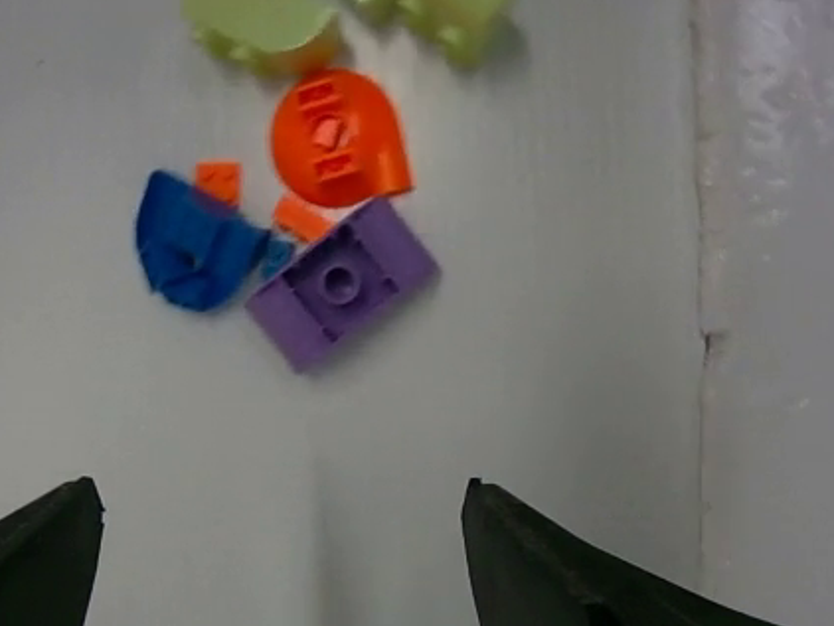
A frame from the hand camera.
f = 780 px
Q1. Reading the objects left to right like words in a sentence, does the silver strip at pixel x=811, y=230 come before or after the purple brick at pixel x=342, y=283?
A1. After.

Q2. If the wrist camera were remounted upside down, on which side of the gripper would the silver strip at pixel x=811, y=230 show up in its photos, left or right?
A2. Left.

